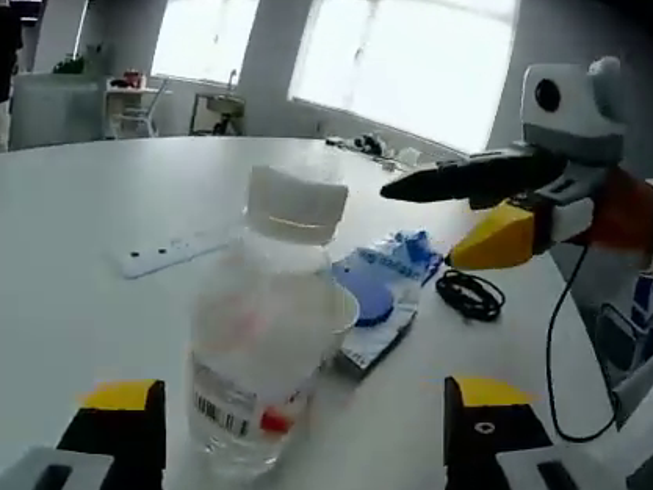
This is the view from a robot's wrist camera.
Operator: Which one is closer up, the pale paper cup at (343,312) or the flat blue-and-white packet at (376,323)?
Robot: pale paper cup
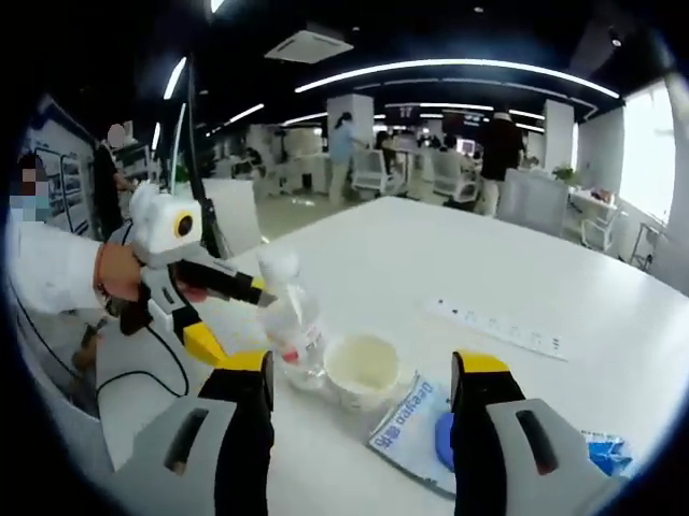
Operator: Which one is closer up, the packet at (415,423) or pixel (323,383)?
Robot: packet at (415,423)
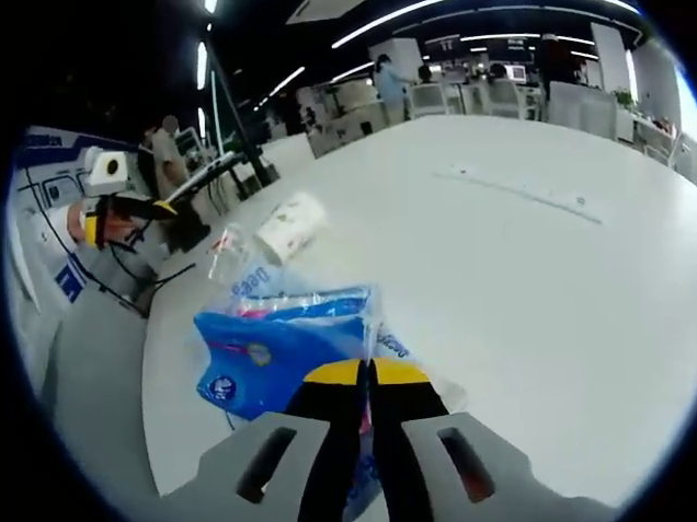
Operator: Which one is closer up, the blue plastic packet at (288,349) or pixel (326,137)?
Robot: blue plastic packet at (288,349)
